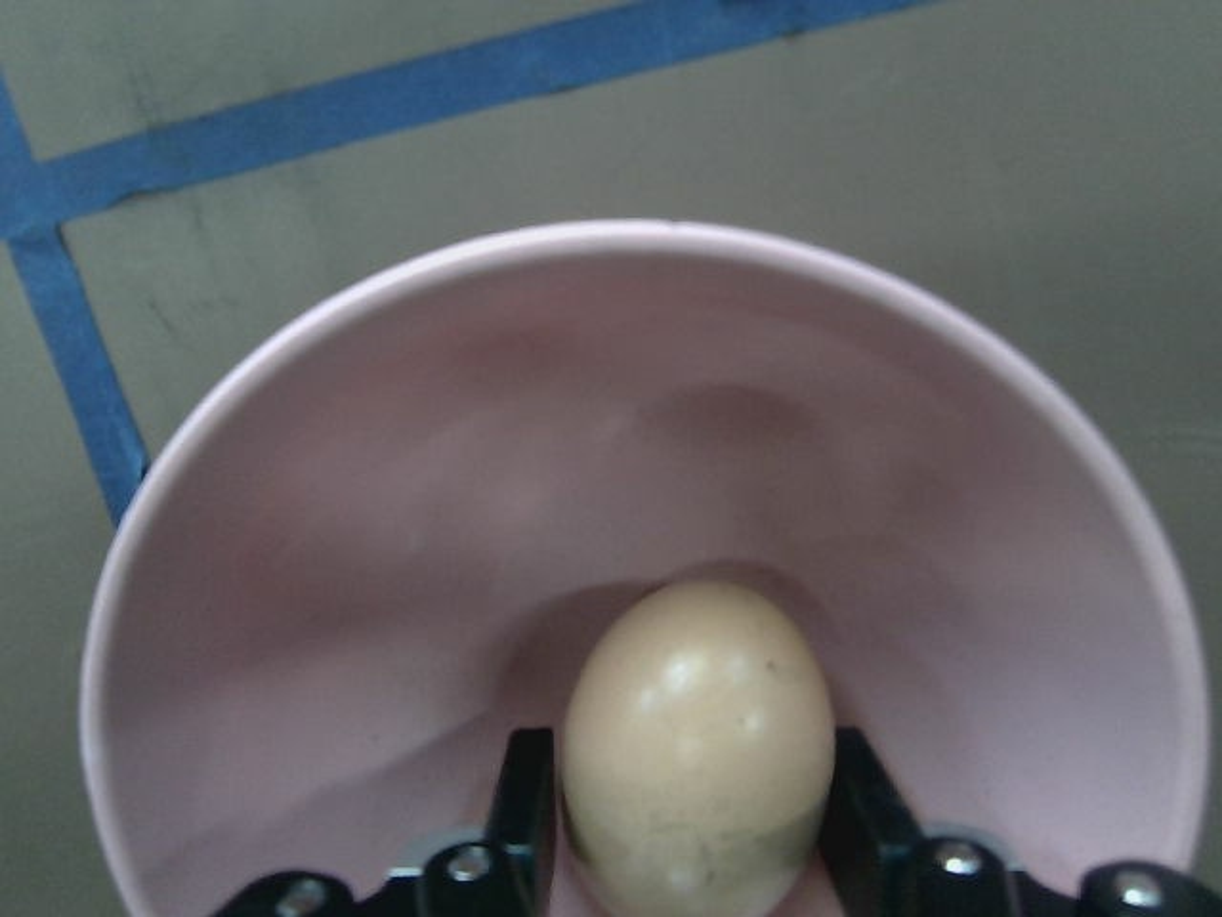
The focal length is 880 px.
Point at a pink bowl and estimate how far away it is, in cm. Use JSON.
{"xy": [375, 558], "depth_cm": 14.6}
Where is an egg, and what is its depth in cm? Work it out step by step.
Location: (697, 744)
Edges: (562, 748), (833, 748)
Span in pixels = 833 − 562 = 271 px
True span ≈ 4.0 cm
Distance from the camera = focal length × true span / span in pixels = 880 × 4.0 / 271 = 13.0 cm
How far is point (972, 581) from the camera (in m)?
0.128
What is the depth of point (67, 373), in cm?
15.6
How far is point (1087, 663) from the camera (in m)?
0.111
